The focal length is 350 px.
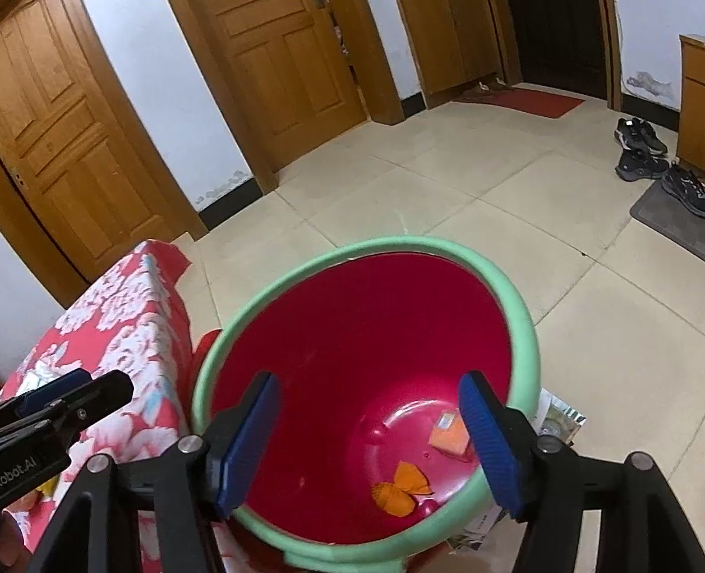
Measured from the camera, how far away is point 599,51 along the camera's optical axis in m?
1.30

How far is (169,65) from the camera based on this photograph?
46.92 inches

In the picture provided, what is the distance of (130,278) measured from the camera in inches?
15.05

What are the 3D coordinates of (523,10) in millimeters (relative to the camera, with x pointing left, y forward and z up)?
(-1129, 1552, 1877)

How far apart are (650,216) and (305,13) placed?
2030 millimetres

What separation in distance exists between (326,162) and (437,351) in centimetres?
166.5

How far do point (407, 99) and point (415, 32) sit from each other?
0.45 m

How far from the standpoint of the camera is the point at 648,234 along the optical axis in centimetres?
76.7

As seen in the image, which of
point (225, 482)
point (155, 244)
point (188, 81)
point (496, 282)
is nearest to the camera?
point (225, 482)

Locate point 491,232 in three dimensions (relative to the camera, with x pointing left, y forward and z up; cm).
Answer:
(-43.9, 102.1, 17.3)

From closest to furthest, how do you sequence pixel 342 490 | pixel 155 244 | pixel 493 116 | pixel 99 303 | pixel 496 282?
pixel 496 282 → pixel 342 490 → pixel 99 303 → pixel 155 244 → pixel 493 116

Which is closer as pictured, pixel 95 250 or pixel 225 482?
pixel 225 482

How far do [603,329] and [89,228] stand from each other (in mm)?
2358

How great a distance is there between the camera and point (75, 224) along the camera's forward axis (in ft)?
4.93

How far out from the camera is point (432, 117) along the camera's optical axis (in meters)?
1.86

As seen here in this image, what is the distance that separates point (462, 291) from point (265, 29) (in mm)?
1998

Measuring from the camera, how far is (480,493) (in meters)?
0.13

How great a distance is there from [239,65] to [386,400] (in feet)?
6.16

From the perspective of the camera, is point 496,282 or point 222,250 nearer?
point 496,282

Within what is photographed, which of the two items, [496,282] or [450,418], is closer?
[496,282]

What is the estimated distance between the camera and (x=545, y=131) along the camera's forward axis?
137.8cm

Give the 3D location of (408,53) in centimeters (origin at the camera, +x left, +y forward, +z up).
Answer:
(-31.9, 172.0, 140.8)

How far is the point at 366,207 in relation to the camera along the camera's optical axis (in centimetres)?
135.9
